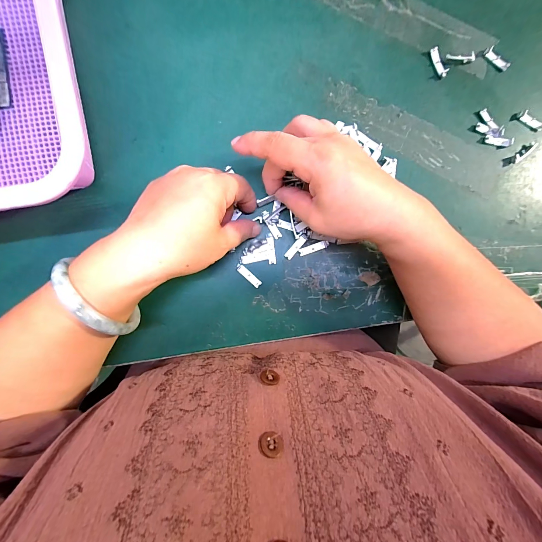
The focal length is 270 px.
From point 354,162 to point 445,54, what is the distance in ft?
0.653

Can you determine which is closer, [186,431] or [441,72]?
[186,431]

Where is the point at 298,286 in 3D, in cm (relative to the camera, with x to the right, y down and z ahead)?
(2.7, 1.5, 26.8)

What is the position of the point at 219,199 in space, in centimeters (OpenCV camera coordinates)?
(-3.6, -5.0, 19.1)

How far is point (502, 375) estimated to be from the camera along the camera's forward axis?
21.4 centimetres

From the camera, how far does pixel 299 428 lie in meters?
0.159

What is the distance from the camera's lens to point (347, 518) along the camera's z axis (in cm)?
13.1

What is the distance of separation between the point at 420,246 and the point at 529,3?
0.312m

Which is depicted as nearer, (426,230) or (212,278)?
(426,230)

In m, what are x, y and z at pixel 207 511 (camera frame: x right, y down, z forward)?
(-0.028, 0.106, 0.121)

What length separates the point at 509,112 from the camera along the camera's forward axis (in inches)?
11.04

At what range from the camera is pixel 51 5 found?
6.56 inches

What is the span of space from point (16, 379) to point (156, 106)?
24.2 centimetres

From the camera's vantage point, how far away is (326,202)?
19.4 cm

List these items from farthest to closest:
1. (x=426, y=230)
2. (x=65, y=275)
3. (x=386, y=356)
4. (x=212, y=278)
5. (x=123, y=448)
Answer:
(x=212, y=278)
(x=386, y=356)
(x=426, y=230)
(x=65, y=275)
(x=123, y=448)

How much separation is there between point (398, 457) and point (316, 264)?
0.164 metres

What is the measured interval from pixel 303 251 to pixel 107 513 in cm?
21.8

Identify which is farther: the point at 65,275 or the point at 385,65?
the point at 385,65

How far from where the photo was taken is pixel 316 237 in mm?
266

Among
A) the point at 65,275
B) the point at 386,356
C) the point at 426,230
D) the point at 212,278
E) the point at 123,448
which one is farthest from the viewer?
the point at 212,278

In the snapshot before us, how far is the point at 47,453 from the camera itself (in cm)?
15.7

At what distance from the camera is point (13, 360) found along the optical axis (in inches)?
6.88

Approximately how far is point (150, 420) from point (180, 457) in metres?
0.031
